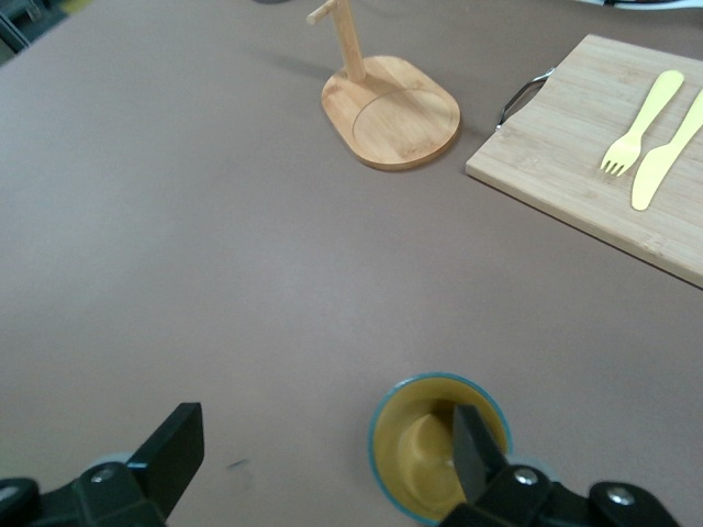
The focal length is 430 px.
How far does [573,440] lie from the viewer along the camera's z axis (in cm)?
31.0

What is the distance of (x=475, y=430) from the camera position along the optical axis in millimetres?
129

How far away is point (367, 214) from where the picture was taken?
0.46 metres

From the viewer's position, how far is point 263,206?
1.651 feet

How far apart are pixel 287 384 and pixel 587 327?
10.28 inches

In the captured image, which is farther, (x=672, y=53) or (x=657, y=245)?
(x=672, y=53)

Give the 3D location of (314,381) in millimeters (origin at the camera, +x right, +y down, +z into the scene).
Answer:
(-36, 101, 380)

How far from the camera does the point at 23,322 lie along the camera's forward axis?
1.640ft

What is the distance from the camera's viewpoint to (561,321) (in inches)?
14.02

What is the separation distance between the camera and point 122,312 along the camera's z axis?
1.550 ft

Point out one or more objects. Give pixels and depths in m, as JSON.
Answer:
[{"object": "cup", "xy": [434, 445], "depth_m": 0.271}]

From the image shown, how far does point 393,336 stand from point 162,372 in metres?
0.23

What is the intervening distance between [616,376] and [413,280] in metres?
0.18

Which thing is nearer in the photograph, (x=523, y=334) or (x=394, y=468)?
(x=394, y=468)

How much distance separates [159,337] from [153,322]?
0.074 feet

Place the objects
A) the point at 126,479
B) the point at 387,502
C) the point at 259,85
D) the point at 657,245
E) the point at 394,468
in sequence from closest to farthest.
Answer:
the point at 126,479
the point at 394,468
the point at 387,502
the point at 657,245
the point at 259,85

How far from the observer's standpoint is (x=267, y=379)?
39.1cm

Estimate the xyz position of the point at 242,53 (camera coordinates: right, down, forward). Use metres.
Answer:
(-0.184, -0.352, 0.692)
